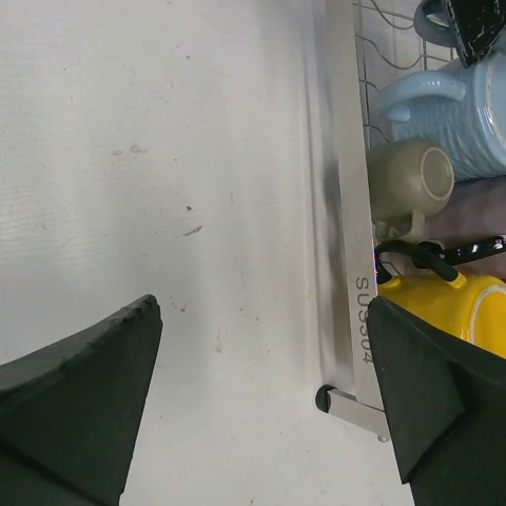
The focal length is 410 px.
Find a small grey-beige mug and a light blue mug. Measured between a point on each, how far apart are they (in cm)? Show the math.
Small grey-beige mug: at (410, 173), depth ~ 28.7 cm
Light blue mug: at (483, 111), depth ~ 27.8 cm
Gap in the image plane ~ 6.3 cm
Depth gap = 28.7 - 27.8 = 0.9 cm
Total distance = sqrt(gap in the image plane**2 + depth gap**2) = sqrt(6.3**2 + 0.9**2) = 6.4 cm
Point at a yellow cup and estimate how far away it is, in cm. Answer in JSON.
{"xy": [475, 308], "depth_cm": 25.8}
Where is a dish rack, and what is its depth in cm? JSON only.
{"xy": [375, 47], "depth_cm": 39.9}
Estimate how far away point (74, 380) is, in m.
0.08
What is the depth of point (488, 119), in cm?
27.9
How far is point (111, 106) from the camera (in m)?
0.27
